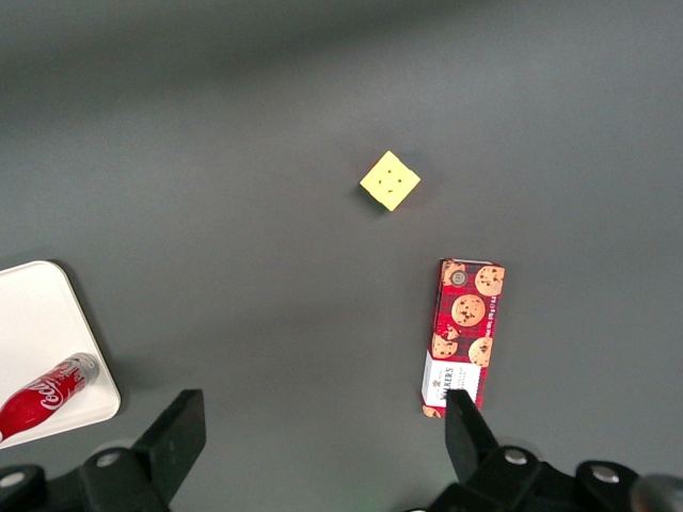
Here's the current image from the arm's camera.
Operator: right or left: to end up in the horizontal centre of the frame, which way does the red cookie box seen at (464, 336) move?
Robot: left
Operator: Is the cube seen at (391, 180) too wide to be grasped by fingers that can open only to 0.1 m? True or false?
Robot: false
Operator: I need the image direction: is the cube seen at (391, 180) up or down from the red cookie box seen at (464, 336) in this shot?
Robot: up
